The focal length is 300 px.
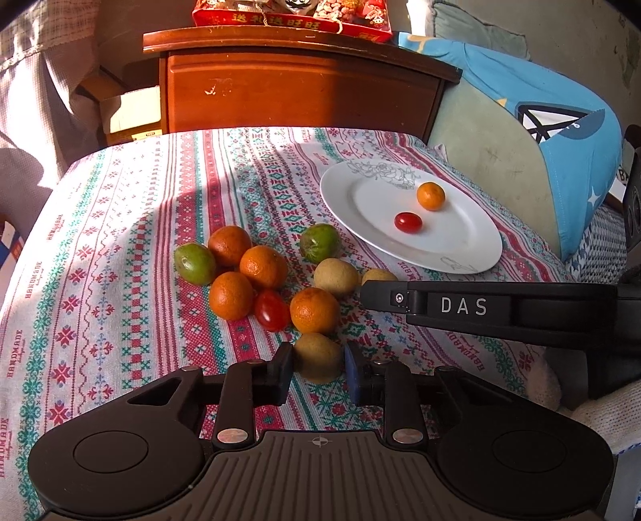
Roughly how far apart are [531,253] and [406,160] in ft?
0.73

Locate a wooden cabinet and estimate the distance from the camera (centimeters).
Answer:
(296, 88), 36.5 centimeters

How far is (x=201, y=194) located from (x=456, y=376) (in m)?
0.26

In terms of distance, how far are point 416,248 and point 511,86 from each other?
31.3 cm

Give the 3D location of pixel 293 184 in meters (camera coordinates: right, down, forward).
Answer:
(-0.030, -0.098, 0.307)

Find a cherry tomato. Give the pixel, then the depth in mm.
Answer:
(408,223), 262 mm

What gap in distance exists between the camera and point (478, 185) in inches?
16.18

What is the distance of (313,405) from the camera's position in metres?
0.15

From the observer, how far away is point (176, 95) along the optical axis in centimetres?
31.7

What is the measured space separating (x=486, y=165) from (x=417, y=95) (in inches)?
6.51

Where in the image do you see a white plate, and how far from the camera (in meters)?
(460, 252), 0.263 meters

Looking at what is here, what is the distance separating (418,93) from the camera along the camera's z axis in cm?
41.5

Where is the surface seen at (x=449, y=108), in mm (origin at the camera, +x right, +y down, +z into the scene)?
(225, -297, 434)

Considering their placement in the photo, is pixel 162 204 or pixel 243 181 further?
pixel 243 181

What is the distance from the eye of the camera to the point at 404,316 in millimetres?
205

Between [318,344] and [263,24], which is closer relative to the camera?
[318,344]

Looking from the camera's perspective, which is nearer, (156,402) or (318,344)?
(156,402)

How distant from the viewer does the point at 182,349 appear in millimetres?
161

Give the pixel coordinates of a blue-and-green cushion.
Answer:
(521, 132)

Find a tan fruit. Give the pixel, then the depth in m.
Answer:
[318,362], 0.144 m

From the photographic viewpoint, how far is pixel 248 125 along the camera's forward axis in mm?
385

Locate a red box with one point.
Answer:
(289, 17)

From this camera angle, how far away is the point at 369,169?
341 millimetres
